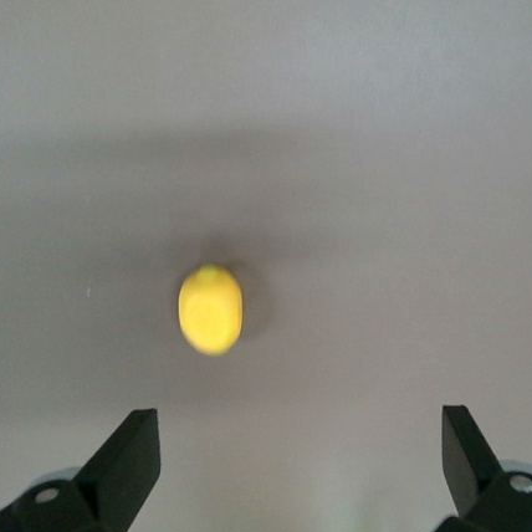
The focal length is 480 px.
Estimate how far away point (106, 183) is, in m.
0.469
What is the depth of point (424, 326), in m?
0.531
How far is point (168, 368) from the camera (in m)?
0.532
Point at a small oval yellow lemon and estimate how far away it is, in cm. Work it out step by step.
Position in the image: (209, 303)
Endpoints: (210, 265), (210, 354)
Size in the image = 354 − 265 = 89 px
Physical size ≈ 8.7 cm
Distance = focal length × physical size ÷ size in the image = 480 × 8.7 ÷ 89 = 46.9 cm
